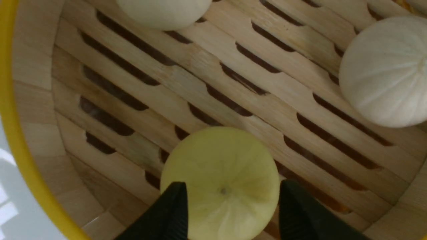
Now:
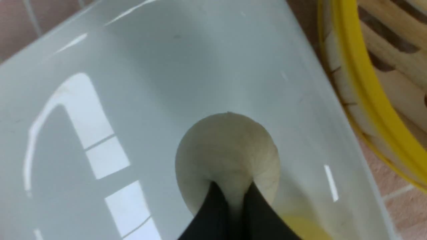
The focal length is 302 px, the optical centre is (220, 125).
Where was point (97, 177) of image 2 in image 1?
out of view
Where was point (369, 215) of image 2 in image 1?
out of view
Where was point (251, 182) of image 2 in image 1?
on the gripper
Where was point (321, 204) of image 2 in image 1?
out of view
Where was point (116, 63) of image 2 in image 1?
out of view
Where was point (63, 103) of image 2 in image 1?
out of view
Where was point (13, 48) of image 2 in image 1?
out of view
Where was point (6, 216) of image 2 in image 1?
out of view
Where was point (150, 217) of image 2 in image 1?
out of view
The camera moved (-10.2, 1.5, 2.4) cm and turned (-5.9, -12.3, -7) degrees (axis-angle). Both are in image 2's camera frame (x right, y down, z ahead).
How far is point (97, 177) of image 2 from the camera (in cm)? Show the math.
Match in image 1: out of view, so can't triangulate
Depth by eye ≈ 21.3 cm
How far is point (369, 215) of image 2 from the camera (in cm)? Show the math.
Match in image 1: out of view, so can't triangulate
Depth by eye ≈ 17.5 cm
